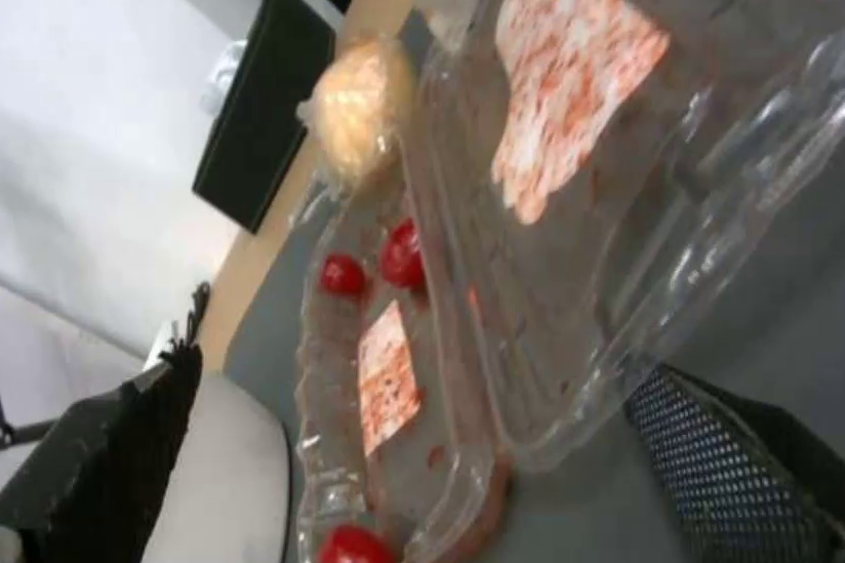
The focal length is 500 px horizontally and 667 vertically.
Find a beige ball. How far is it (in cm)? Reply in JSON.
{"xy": [363, 95], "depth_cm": 32.3}
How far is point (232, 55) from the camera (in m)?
0.626
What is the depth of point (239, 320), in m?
0.609
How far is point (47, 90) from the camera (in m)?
0.711
